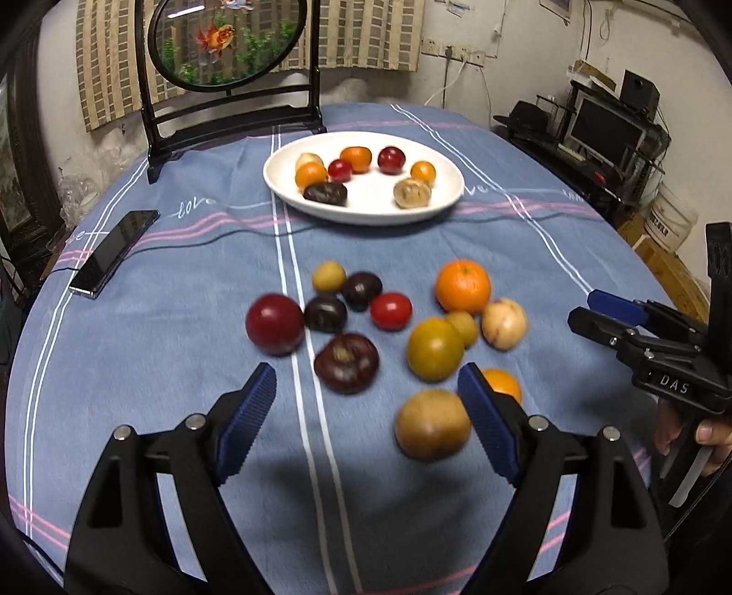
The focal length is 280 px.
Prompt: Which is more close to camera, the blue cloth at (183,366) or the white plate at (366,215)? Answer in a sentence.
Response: I'd say the blue cloth.

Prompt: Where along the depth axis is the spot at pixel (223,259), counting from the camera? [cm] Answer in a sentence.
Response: It's about 24.9 centimeters away.

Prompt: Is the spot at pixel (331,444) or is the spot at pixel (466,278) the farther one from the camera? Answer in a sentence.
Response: The spot at pixel (466,278) is the more distant one.

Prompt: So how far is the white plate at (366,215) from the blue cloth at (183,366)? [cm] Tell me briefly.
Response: Approximately 20.3 centimeters.

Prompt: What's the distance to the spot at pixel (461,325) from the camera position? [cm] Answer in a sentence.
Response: That's 19.1 centimeters.

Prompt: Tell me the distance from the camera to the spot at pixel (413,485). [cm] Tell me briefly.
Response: Depth: 13.6 centimeters.

